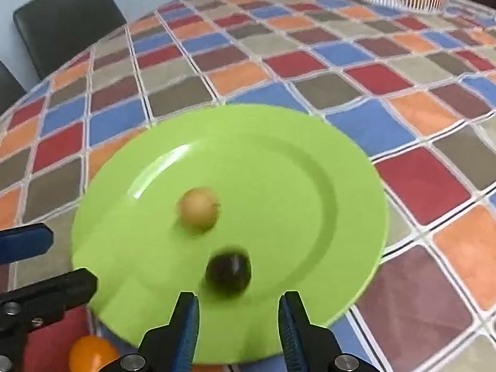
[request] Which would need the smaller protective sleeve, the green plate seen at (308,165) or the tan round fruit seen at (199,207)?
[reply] The tan round fruit
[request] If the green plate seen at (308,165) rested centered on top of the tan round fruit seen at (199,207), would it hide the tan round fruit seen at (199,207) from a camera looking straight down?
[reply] Yes
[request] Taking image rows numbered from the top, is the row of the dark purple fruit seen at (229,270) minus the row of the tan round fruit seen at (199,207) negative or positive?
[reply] Positive
